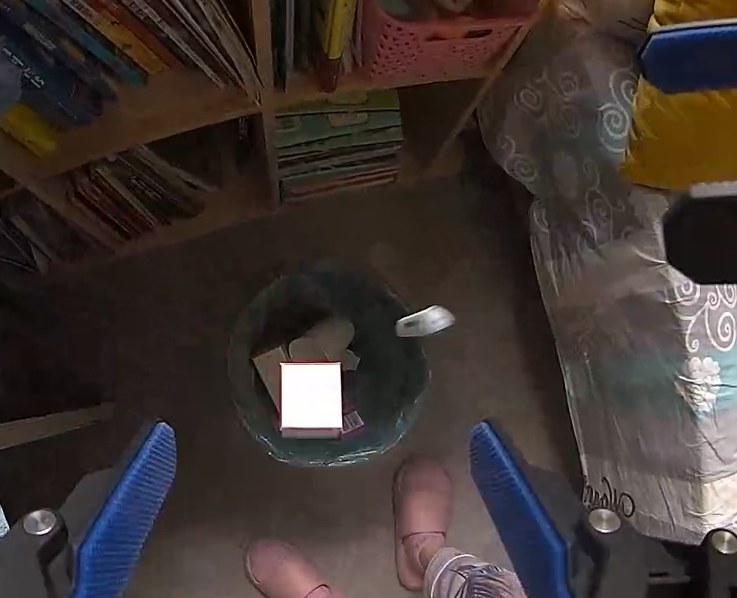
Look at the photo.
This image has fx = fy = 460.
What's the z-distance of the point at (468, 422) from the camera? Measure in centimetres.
83.2cm.
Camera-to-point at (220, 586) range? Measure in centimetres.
70.3cm.
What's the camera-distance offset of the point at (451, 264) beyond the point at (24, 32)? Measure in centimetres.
60.1cm.
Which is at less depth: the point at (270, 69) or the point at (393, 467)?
The point at (270, 69).
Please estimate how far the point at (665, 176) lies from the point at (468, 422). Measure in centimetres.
55.8cm.
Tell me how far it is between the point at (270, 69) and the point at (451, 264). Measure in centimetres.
55.4cm.
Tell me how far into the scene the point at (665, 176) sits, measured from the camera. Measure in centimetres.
44.1cm.
